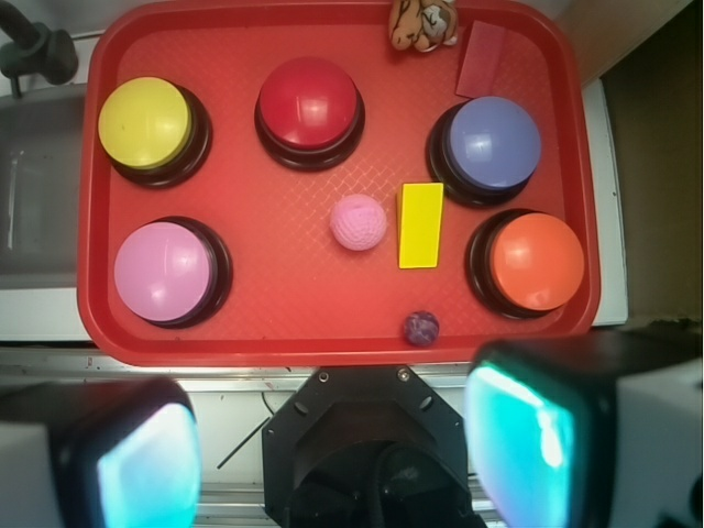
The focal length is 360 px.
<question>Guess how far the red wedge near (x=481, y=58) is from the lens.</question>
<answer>Its depth is about 29.1 centimetres.</answer>
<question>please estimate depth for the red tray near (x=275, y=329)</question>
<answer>The camera is 27.8 centimetres from the red tray near (x=275, y=329).</answer>
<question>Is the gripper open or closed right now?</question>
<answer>The gripper is open, with its two fingers held wide apart.</answer>
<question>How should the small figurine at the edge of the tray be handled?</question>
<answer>Grip it gently around its body and lift it slowly so it doesn't slip or get scratched.</answer>
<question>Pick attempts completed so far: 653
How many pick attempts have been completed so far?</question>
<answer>So far, 653 pick attempts have been completed.</answer>
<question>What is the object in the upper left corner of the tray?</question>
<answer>It is a yellow domed push button on a dark base.</answer>
